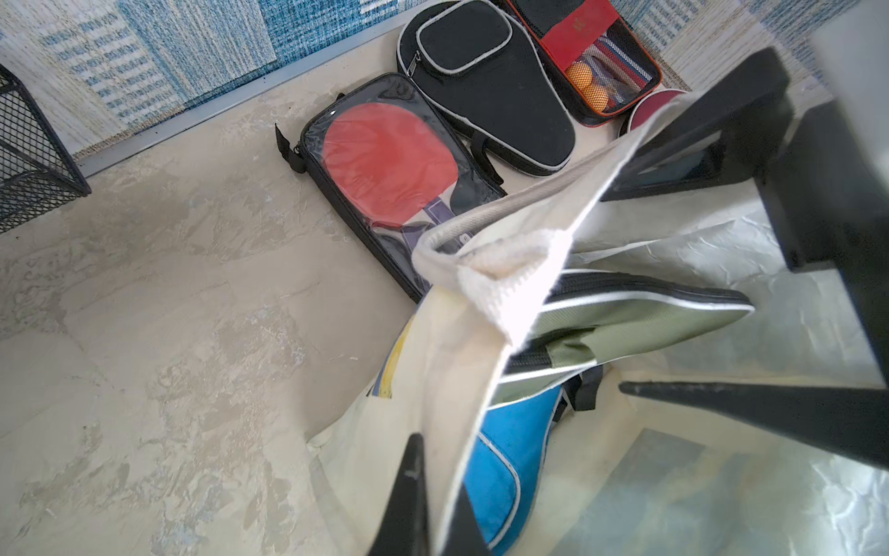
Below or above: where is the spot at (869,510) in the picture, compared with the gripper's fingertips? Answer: The spot at (869,510) appears below the gripper's fingertips in the picture.
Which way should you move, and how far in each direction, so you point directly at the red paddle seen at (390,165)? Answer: Jog 1.9in left and 1.0in up.
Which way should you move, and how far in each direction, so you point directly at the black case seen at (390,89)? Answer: Jog 2.0in left and 4.0in up.
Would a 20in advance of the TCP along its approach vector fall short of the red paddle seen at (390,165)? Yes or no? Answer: no
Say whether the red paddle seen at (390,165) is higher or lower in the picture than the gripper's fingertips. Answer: In the picture, the red paddle seen at (390,165) appears higher than the gripper's fingertips.
